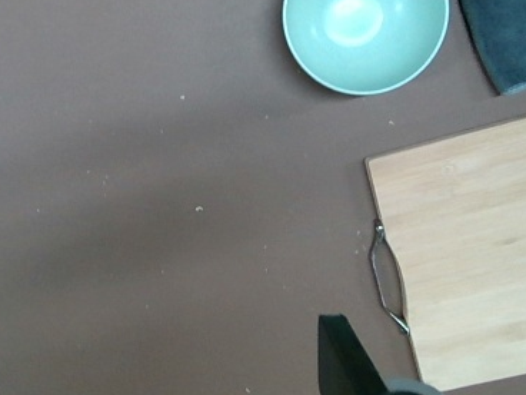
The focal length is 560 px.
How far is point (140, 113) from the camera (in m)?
0.525
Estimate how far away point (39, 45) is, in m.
0.525
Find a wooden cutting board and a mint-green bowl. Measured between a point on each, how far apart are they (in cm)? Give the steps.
Wooden cutting board: at (519, 242), depth ~ 50.4 cm
Mint-green bowl: at (366, 7), depth ~ 48.3 cm
Difference in the image plane ~ 25.7 cm
Depth difference = 50.4 - 48.3 = 2.1 cm
Straight-line distance = sqrt(difference in the image plane**2 + depth difference**2) = sqrt(25.7**2 + 2.1**2) = 25.8 cm
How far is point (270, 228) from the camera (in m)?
0.529
